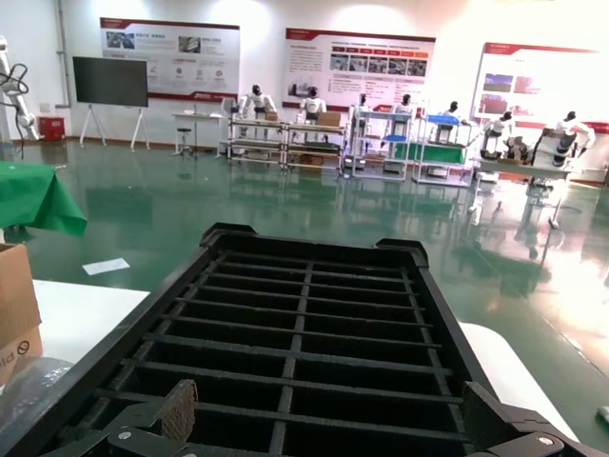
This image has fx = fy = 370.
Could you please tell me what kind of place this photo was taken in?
A robotics lab or workshop
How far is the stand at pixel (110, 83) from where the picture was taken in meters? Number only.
6.34
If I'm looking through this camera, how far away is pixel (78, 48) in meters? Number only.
6.61
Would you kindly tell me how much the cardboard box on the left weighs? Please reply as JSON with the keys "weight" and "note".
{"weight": null, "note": "I'm sorry, but the weight can't be told from a photo."}
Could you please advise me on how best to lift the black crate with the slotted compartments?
Hold opposite sides and keep it level
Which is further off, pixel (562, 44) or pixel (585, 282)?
pixel (562, 44)
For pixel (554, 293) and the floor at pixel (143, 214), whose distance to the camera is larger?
floor at pixel (143, 214)
